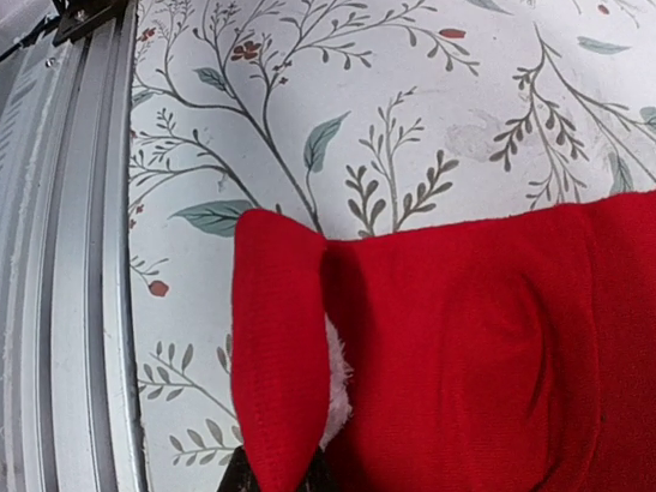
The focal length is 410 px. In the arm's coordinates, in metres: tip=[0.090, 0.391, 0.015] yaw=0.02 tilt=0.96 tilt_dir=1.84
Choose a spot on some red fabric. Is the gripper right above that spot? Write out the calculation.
Red fabric: pixel (500, 337)
Going straight down, the gripper lands at: (289, 459)
Gap right in the picture ≈ 0.057 m
Gap up in the picture ≈ 0.024 m
Picture right, in the arm's axes = (cos(yaw), sin(yaw)) = (cos(0.02), sin(0.02)) = (1.000, 0.020)
Picture up, in the arm's axes = (-sin(yaw), cos(yaw)) = (-0.020, 1.000)
Move = gap right × picture right + gap up × picture up = 0.057 × (1.000, 0.020) + 0.024 × (-0.020, 1.000) = (0.057, 0.025) m
Goal = tip + move = (0.090, 0.391) + (0.057, 0.025) = (0.147, 0.416) m
Distance to move = √(0.057² + 0.025²) = 0.062 m
Lined up (within 0.02 m)? 0.062 ≥ 0.02, so no
